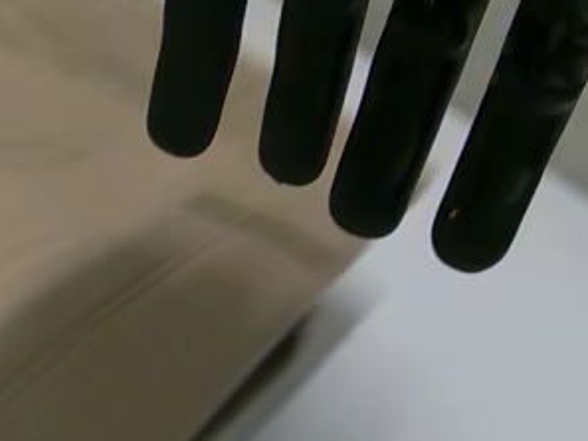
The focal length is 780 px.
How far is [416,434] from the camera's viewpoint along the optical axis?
36.6 centimetres

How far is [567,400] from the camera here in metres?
0.43

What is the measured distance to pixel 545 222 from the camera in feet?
1.89

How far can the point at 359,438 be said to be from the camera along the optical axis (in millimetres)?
352

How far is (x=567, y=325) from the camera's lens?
1.587 ft

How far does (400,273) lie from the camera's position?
0.44 m

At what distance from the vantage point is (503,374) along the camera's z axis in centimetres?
42.0
